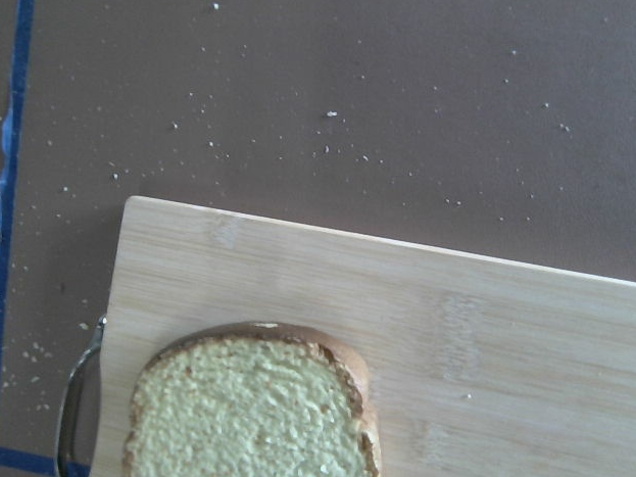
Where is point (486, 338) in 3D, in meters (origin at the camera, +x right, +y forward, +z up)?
(0.072, 0.200, -0.043)

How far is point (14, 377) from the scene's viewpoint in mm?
260

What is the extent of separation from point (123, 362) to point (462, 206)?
0.579ft

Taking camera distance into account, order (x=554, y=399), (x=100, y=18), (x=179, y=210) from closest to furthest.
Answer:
1. (x=554, y=399)
2. (x=179, y=210)
3. (x=100, y=18)

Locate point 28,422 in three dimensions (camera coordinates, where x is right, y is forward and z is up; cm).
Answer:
(-15.9, 25.9, -10.1)

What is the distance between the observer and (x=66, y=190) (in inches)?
9.95

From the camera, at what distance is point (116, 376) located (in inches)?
8.93

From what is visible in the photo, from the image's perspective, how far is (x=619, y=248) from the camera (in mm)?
205

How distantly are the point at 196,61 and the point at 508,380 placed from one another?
21.0cm

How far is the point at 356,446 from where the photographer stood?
0.19 metres

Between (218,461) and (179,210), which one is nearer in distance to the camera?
(218,461)

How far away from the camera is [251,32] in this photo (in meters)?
0.23

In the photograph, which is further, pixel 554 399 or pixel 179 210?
pixel 179 210

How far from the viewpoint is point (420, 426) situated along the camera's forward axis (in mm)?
205

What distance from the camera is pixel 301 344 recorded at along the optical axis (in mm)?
192

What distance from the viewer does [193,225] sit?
8.73 inches

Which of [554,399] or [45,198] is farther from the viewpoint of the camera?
[45,198]

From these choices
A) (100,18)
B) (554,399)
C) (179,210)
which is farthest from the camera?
(100,18)

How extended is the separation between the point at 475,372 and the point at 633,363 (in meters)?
0.06

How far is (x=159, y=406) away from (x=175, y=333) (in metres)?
0.03

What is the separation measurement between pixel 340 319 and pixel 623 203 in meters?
0.13

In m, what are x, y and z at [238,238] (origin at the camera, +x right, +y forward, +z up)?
(-0.037, 0.218, 0.000)

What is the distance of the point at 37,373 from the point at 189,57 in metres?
0.19
